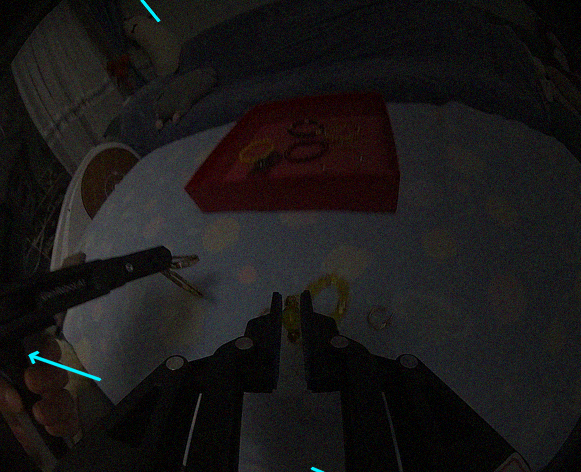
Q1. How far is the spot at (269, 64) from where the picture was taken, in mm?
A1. 943 millimetres

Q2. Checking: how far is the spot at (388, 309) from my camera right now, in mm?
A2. 155 millimetres

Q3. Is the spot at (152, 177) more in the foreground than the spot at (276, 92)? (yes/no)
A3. yes

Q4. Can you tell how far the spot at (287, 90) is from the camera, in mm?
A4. 737 millimetres

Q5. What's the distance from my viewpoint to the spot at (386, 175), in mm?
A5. 169 millimetres

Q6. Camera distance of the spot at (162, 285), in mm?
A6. 233 millimetres

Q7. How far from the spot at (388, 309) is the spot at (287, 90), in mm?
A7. 881 millimetres

